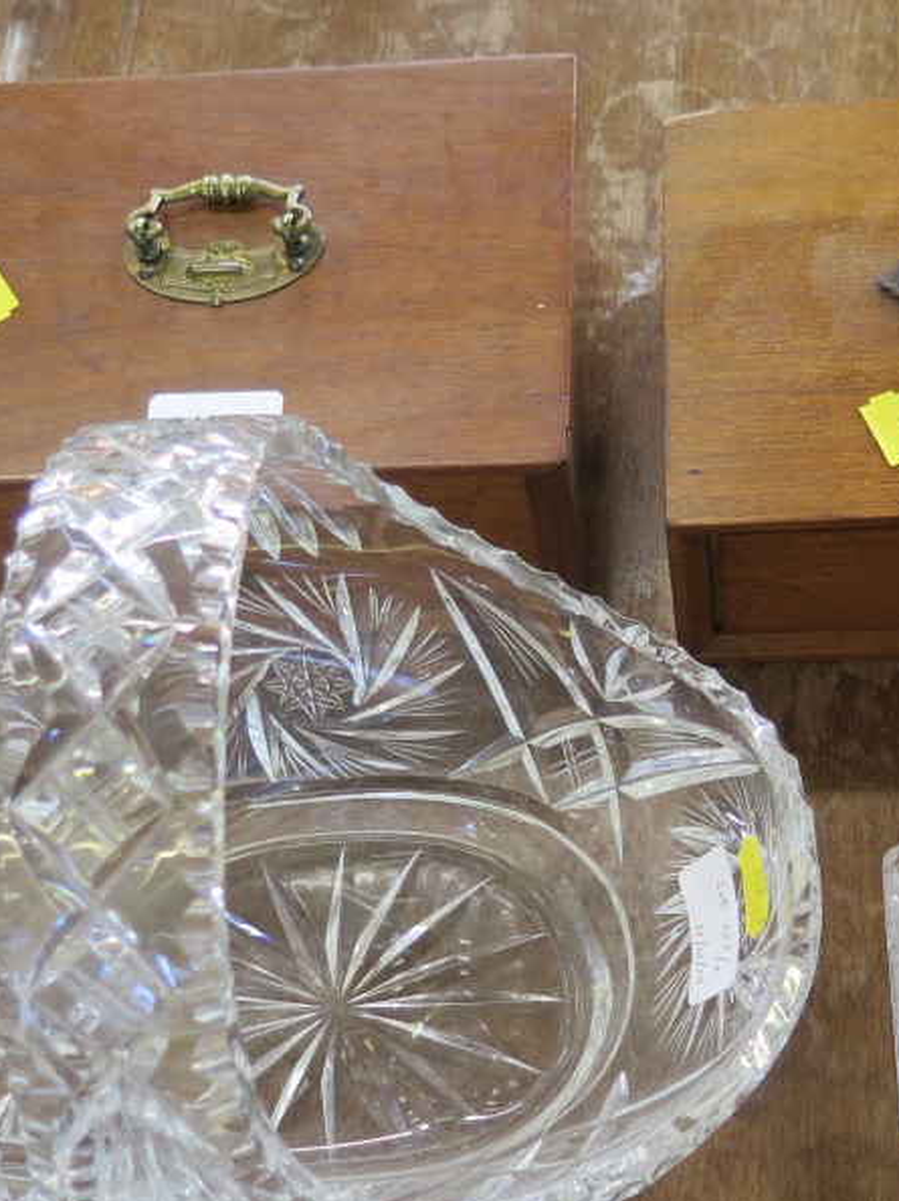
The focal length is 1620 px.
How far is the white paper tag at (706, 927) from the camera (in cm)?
64.4
